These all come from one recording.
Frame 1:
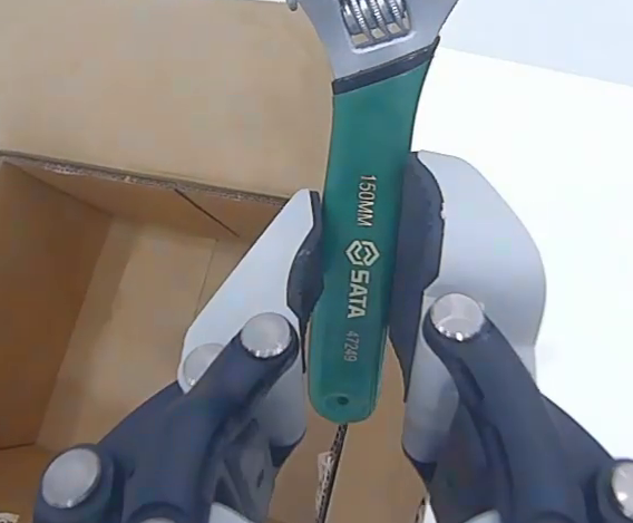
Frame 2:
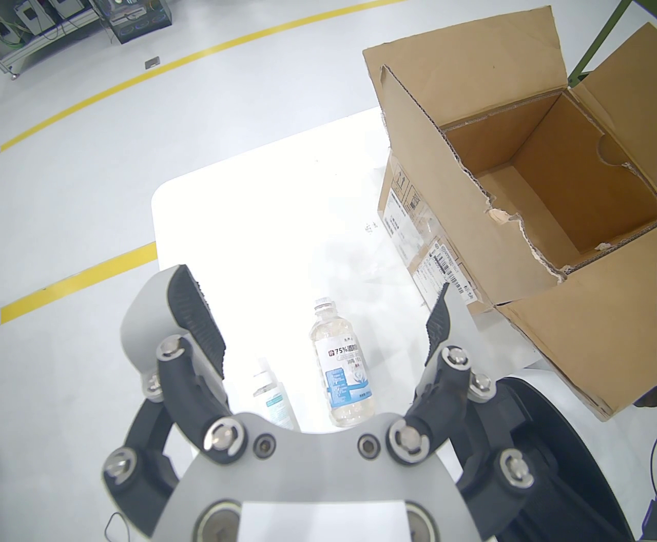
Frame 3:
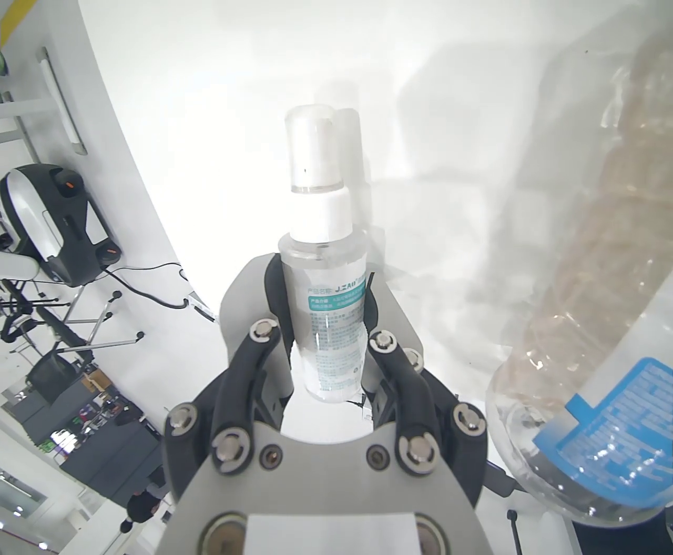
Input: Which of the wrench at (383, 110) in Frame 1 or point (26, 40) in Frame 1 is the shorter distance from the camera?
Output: Pretty sure it's the wrench at (383, 110) in Frame 1.
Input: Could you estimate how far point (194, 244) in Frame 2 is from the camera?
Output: Close to 48.2 cm.
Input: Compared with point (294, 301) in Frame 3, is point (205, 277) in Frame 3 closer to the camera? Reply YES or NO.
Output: NO.
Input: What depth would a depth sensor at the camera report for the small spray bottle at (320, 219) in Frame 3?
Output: Estimated at 9.8 cm.
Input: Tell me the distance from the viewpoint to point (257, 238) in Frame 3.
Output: I'd estimate 15.5 cm.
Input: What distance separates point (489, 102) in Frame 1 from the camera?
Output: Depth: 50.0 cm.
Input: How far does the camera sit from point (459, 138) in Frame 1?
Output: Looks like 49.7 cm.
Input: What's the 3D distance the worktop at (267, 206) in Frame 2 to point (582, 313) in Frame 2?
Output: I'd say 48.6 cm.
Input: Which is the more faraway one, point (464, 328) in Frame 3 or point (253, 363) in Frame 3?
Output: The farther one is point (464, 328) in Frame 3.
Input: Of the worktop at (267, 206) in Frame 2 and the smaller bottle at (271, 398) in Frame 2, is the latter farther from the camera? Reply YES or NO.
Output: NO.
